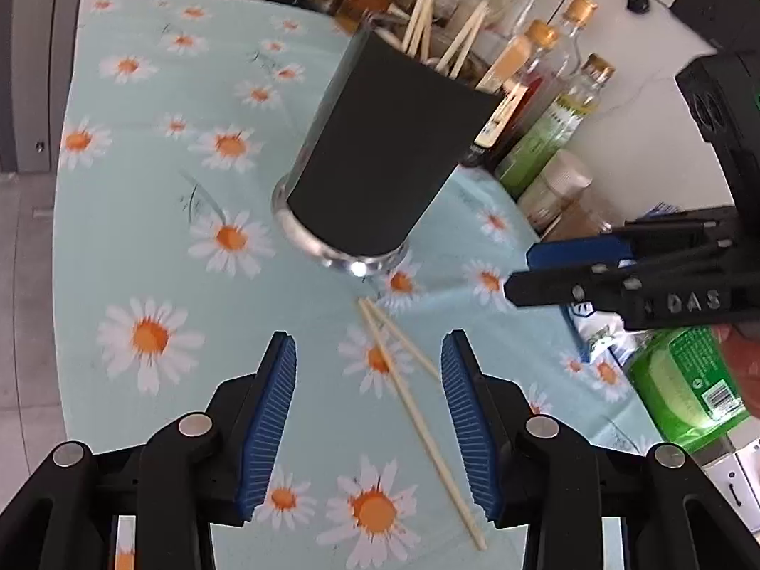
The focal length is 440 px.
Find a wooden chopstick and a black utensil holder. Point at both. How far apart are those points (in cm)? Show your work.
Wooden chopstick: at (363, 305), depth: about 31.0 cm
Black utensil holder: at (395, 125), depth: about 25.2 cm
Offset across the image: about 11.6 cm
Depth offset = 31.0 - 25.2 = 5.8 cm
Total distance = sqrt(offset across the image^2 + depth offset^2) = sqrt(11.6^2 + 5.8^2) = 13.0 cm
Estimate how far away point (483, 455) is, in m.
0.078
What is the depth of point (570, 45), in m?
0.445
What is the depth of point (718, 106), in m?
0.128
